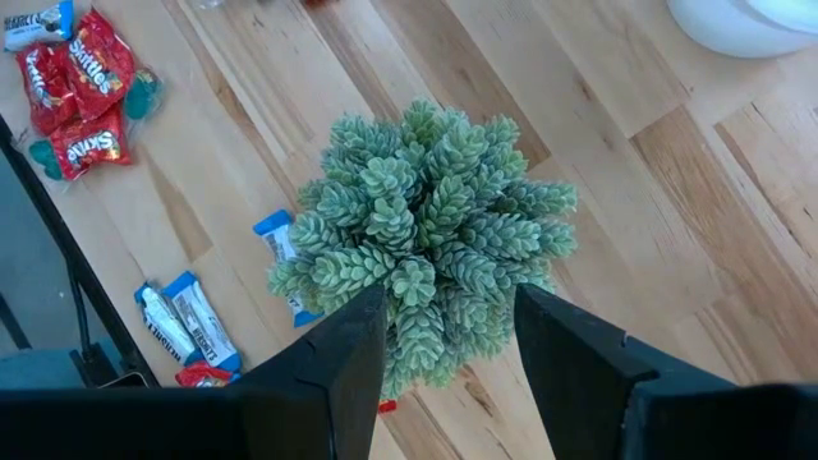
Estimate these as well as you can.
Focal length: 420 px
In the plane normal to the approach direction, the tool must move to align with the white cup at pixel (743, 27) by 15.0 cm to the right and 7.9 cm up.
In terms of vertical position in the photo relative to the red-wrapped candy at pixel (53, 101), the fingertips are further down.
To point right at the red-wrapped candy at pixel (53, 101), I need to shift 34.0 cm to the left and 3.5 cm up.
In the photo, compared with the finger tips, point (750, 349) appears lower.
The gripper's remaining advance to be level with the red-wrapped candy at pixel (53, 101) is 29.1 cm.
